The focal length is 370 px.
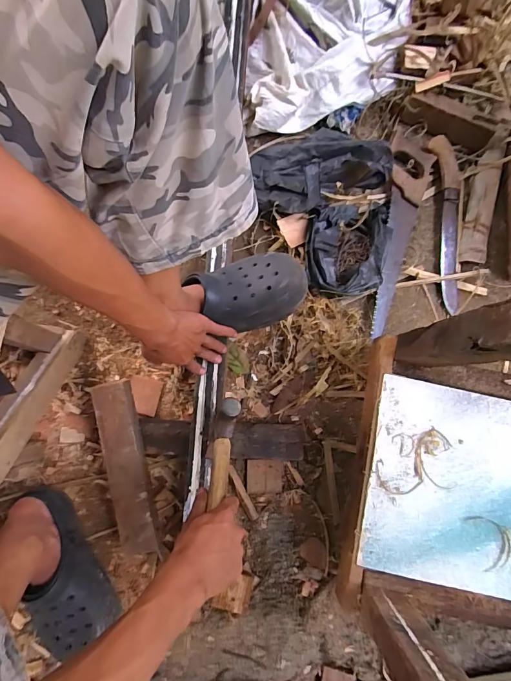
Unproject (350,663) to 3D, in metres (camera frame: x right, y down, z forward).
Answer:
(0.159, 0.541, 0.623)

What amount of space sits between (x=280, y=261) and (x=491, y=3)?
70.5 centimetres

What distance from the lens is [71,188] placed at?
298 mm

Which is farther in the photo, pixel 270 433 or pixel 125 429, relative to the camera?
pixel 270 433

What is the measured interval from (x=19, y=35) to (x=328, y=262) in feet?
1.74

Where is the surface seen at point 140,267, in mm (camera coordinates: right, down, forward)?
(-136, -86, 442)

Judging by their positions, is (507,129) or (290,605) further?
(507,129)

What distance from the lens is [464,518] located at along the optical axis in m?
0.55

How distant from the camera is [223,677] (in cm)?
61.0

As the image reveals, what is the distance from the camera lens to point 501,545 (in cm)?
54.1

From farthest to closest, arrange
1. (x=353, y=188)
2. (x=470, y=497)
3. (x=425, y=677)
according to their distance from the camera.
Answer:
(x=353, y=188)
(x=470, y=497)
(x=425, y=677)

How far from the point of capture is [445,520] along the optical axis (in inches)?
21.55

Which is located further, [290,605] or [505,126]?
[505,126]

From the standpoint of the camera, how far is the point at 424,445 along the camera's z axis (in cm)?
56.3

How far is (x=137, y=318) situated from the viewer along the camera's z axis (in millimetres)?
403

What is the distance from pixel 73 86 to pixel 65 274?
0.13 meters

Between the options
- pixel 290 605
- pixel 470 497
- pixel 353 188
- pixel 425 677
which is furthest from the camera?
pixel 353 188

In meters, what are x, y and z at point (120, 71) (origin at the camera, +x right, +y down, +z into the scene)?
(-0.081, -0.161, 0.223)

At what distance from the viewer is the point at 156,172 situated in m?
0.32

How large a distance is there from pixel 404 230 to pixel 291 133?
1.005 feet

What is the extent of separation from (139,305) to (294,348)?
0.38 meters

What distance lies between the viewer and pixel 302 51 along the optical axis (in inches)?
30.70

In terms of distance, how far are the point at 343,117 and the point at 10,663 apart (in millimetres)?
1002
